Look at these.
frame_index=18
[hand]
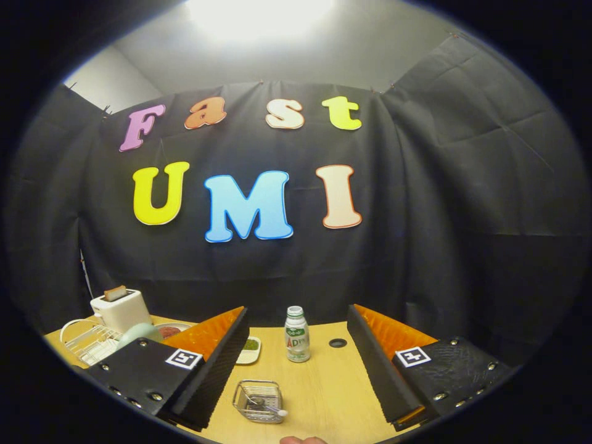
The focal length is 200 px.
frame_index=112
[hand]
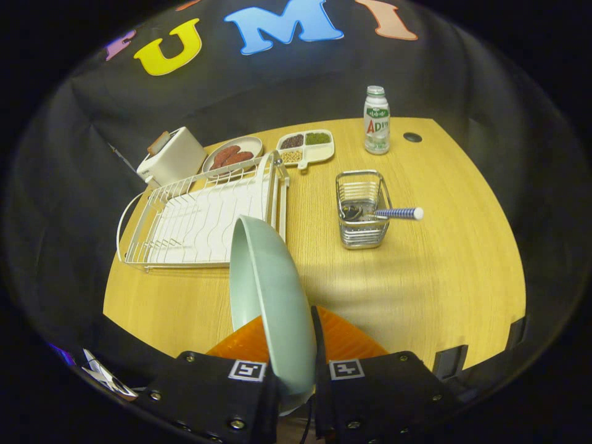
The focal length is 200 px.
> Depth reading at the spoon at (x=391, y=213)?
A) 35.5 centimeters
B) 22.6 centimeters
B) 22.6 centimeters
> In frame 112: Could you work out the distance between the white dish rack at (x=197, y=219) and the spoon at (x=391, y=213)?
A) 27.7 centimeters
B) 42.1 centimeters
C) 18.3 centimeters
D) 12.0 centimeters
B) 42.1 centimeters
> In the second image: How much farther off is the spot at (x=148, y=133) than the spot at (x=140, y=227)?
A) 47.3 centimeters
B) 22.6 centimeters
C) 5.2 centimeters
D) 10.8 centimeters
B) 22.6 centimeters
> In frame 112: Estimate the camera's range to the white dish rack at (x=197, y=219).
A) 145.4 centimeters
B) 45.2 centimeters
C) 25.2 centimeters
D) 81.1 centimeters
B) 45.2 centimeters
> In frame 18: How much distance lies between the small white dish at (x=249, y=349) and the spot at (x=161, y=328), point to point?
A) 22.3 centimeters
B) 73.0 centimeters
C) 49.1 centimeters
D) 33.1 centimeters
D) 33.1 centimeters
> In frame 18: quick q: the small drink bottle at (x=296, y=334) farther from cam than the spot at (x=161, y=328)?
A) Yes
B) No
B) No
